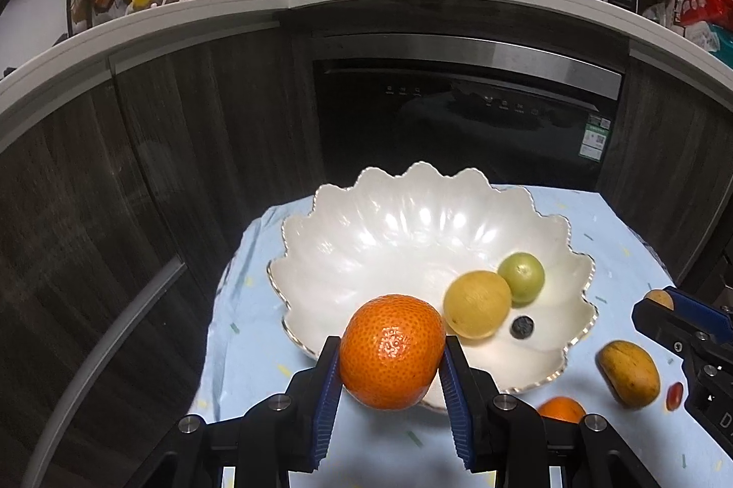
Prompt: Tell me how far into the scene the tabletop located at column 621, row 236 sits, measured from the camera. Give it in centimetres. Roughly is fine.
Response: Around 36 cm.

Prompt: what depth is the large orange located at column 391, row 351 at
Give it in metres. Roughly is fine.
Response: Estimated at 0.10 m.

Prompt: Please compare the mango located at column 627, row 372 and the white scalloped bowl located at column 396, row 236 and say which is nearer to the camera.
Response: It looks like the mango is nearer.

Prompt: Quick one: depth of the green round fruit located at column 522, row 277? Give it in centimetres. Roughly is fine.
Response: Approximately 26 cm.

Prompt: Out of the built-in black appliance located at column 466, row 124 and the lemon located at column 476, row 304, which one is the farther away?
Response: Looks like the built-in black appliance.

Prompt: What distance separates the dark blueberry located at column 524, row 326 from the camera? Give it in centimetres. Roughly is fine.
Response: Depth: 25 cm.

